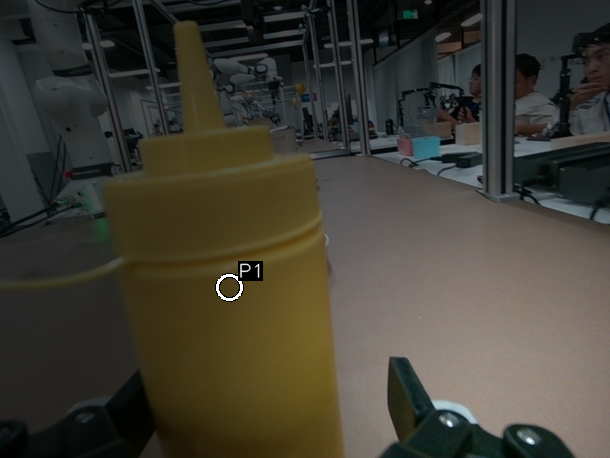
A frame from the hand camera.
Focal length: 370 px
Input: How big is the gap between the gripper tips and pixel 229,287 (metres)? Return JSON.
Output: {"result_m": 0.090}
